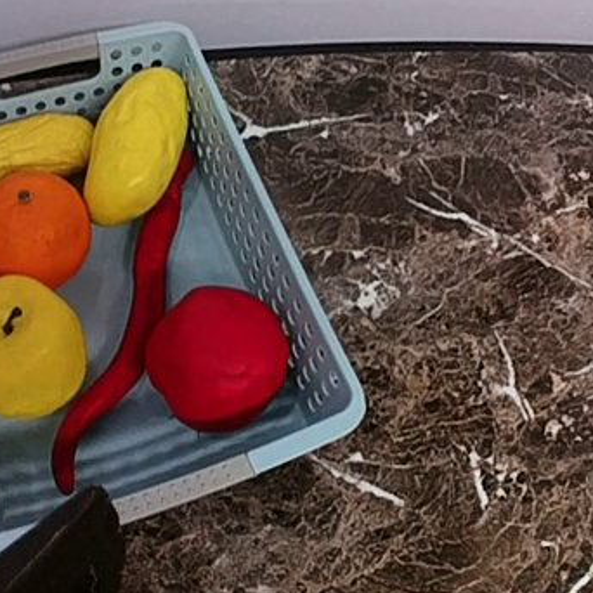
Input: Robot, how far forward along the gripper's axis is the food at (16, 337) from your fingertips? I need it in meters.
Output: 0.146 m from the fingertips.
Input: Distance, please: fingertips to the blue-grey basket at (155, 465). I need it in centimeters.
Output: The blue-grey basket at (155, 465) is 25.4 cm away.
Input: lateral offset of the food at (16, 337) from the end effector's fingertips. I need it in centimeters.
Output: I'd say 17.3 cm to the left.
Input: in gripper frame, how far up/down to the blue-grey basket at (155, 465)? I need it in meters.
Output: Go 0.166 m down.
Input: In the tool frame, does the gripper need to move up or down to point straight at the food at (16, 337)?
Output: The gripper should go down.
